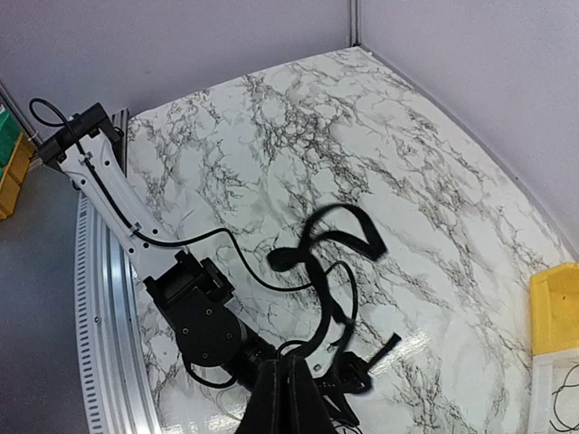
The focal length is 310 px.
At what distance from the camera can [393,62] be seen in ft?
2.460

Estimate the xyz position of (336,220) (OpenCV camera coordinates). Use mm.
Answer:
(85, 8, 486)

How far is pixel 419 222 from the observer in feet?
1.522

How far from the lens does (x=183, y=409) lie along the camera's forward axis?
34.3cm

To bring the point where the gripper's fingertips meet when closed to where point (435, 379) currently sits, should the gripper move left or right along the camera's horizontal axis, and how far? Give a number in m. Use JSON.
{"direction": "right", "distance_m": 0.195}

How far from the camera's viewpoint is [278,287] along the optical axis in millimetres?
434

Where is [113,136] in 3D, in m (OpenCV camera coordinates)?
(-0.205, -0.096, 0.335)

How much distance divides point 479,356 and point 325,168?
0.400 metres

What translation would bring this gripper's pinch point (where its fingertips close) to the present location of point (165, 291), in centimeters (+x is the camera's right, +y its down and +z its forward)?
(-12.7, 3.1, 22.1)

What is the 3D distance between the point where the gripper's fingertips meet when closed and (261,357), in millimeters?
227

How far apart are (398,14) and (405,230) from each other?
563 mm

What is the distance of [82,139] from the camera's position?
28.3cm

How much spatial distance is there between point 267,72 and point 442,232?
24.04 inches

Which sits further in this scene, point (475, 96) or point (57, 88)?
point (57, 88)

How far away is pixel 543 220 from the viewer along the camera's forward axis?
16.85 inches

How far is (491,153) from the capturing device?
53.1 centimetres

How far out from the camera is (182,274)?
325 mm

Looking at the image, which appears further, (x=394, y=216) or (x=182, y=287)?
(x=394, y=216)

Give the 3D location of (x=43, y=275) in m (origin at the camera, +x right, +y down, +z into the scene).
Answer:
(-0.483, 0.123, 0.498)

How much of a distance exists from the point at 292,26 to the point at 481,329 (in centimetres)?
87.1

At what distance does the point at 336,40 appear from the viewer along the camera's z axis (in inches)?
34.46

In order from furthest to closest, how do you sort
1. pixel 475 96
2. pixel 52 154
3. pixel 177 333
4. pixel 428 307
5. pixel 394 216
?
pixel 475 96, pixel 394 216, pixel 428 307, pixel 52 154, pixel 177 333

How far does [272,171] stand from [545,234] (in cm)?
51.5

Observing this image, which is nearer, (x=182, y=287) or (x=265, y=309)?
(x=182, y=287)

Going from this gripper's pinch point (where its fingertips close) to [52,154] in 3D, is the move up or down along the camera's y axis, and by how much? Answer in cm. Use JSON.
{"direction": "up", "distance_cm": 11.7}

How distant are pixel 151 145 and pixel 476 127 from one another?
72.7 centimetres

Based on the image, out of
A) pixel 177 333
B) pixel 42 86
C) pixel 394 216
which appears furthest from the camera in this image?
pixel 42 86
